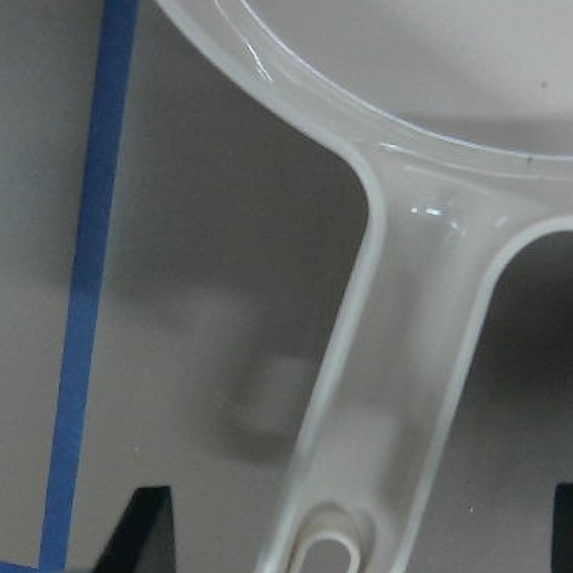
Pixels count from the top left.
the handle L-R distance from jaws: right 2 cm
